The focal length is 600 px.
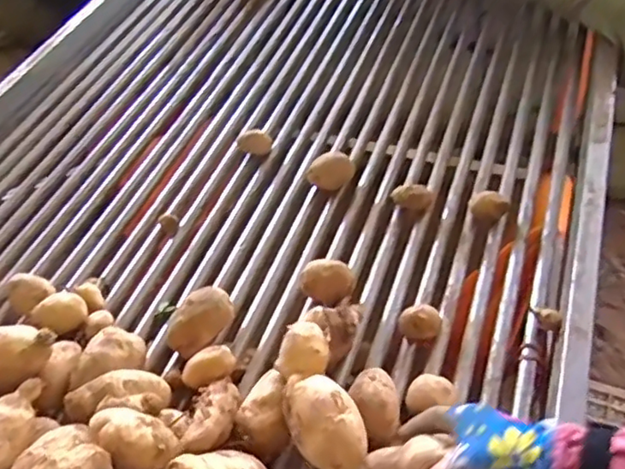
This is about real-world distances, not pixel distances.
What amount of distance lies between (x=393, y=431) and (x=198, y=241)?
1.416 feet

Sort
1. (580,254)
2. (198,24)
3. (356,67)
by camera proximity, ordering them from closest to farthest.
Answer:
(580,254) < (356,67) < (198,24)

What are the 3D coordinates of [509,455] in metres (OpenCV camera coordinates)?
(0.156, 0.175, 0.475)

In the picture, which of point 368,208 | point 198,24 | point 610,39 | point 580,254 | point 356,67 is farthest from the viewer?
point 198,24

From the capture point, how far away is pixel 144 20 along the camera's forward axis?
1.37 metres

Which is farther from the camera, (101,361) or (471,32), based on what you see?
(471,32)

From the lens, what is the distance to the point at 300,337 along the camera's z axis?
2.048ft

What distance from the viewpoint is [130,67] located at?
4.277 ft

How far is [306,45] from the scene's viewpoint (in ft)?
3.97

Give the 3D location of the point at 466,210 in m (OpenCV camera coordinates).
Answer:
(0.219, -0.035, 0.854)

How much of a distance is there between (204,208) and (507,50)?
754 millimetres

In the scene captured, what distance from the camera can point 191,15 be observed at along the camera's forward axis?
134.0 cm

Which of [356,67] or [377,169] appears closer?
[377,169]

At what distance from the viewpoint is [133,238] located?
0.89 meters

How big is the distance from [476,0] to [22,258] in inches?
39.34

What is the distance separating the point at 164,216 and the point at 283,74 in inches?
16.17

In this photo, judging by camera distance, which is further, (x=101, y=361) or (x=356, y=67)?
(x=356, y=67)

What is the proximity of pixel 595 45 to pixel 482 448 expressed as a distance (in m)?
0.83

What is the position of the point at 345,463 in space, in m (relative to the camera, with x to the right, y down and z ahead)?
(0.030, 0.205, 0.538)

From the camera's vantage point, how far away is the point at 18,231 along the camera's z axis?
948 mm

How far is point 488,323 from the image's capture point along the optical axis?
2.397ft

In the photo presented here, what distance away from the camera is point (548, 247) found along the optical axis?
2.635 ft

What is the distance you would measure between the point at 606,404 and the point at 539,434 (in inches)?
36.37
